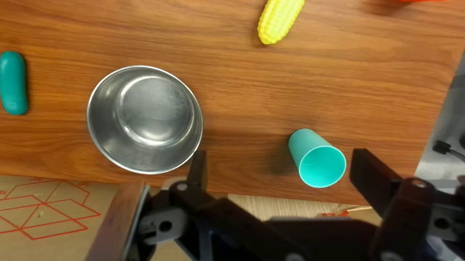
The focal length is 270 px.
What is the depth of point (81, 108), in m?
0.326
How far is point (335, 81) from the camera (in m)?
0.329
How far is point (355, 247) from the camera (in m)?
0.084
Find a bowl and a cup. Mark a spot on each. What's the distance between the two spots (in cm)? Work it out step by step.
Bowl: pixel (146, 121), depth ≈ 33.3 cm
Cup: pixel (320, 161), depth ≈ 33.2 cm
Offset in the image plane ≈ 22.3 cm
Depth offset = 33.3 − 33.2 = 0.1 cm
Straight-line distance = √(offset in the image plane² + depth offset²) = √(22.3² + 0.1²) = 22.3 cm
